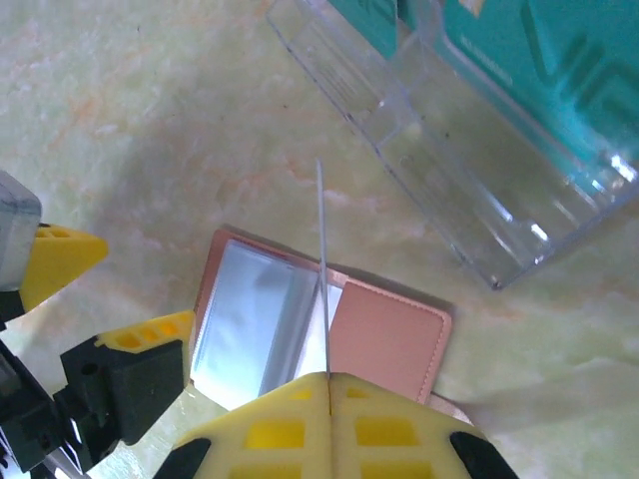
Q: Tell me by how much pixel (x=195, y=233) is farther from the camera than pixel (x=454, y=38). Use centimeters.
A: 12.8 cm
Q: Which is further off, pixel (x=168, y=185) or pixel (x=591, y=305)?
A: pixel (x=168, y=185)
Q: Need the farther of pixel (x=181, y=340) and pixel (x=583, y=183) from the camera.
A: pixel (x=181, y=340)
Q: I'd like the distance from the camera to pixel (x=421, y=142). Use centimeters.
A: 20.8 cm
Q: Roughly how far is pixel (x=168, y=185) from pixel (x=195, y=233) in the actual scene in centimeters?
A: 4.9 cm
